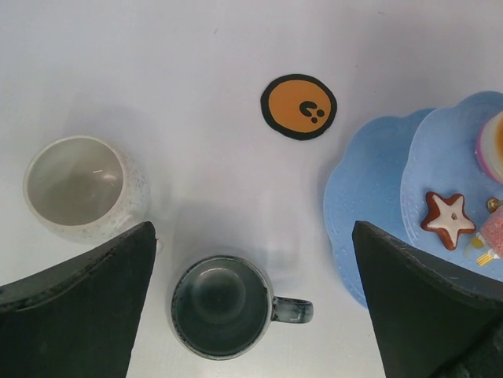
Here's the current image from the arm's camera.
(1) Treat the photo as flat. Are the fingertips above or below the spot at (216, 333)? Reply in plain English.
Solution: The fingertips appear above the spot at (216, 333) in the photo.
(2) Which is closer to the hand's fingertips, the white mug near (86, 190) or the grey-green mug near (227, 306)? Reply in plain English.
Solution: Pretty sure it's the grey-green mug.
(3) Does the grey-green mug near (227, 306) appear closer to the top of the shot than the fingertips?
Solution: No.
